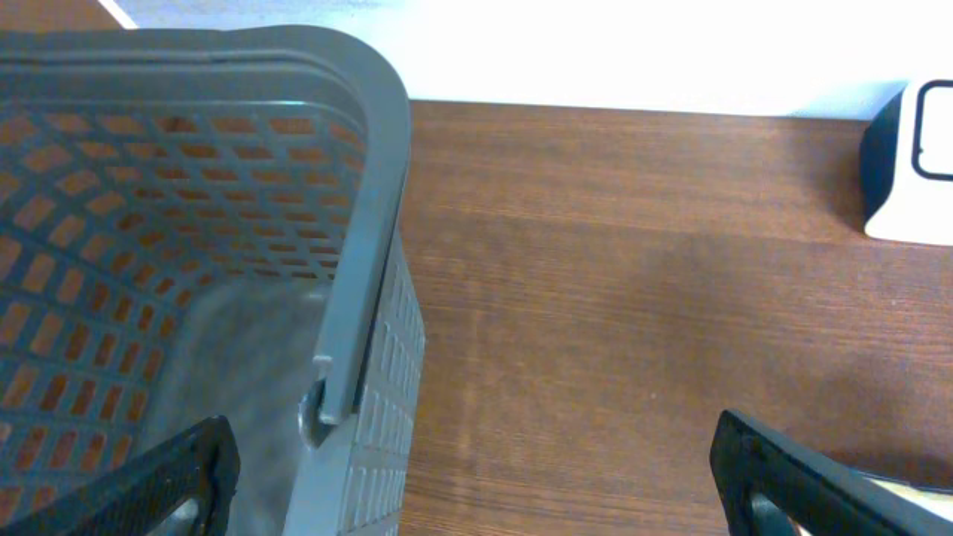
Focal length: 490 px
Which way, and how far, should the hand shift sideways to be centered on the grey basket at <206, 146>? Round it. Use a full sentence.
The side offset from the fingertips to the grey basket at <206, 146> works out to 7 inches left.
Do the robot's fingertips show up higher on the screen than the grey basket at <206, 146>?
No.
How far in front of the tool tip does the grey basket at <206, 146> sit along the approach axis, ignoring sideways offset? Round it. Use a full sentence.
Ignoring sideways offset, the grey basket at <206, 146> is ahead of the fingertips along the gripper's pointing direction by 10 inches.
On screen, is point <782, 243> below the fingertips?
No.
